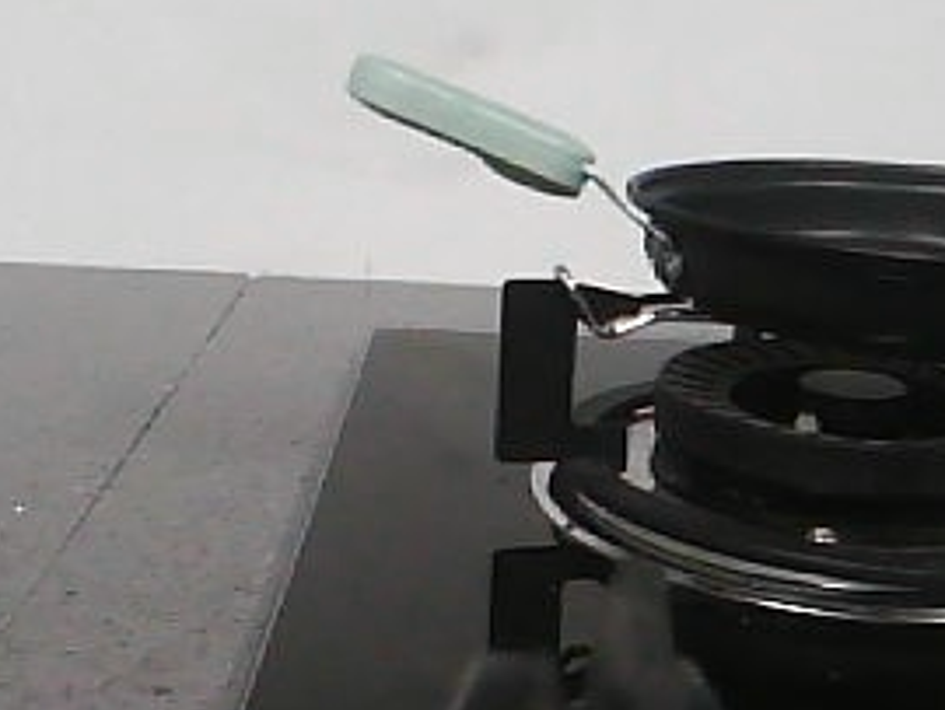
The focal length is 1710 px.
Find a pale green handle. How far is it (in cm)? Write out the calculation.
Pixel: (533, 152)
Edge pixels: (352, 76), (590, 178)
Size in pixels = √((590 − 352)² + (178 − 76)²) = 259 px
Actual size ≈ 6.3 cm
Depth = focal length × actual size / size in pixels = 1710 × 6.3 / 259 = 41.6 cm
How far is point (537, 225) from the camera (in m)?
0.737
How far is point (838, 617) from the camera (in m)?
0.400
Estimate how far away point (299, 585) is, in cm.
41.6
